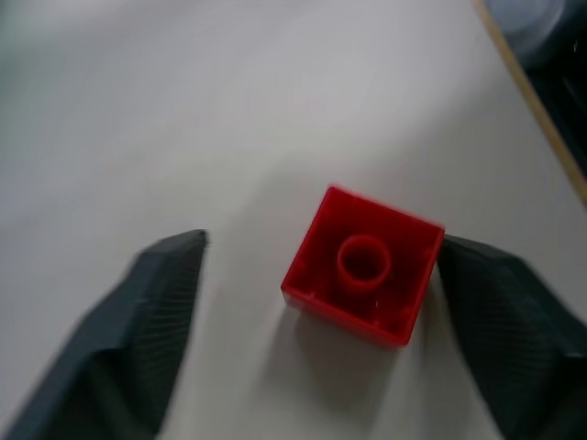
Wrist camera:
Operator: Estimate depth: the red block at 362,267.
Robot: 101 mm.
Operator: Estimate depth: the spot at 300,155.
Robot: 125 mm.
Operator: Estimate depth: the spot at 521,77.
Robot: 135 mm.
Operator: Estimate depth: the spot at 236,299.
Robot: 106 mm.
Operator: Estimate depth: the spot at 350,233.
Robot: 100 mm.
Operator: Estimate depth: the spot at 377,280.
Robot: 89 mm.
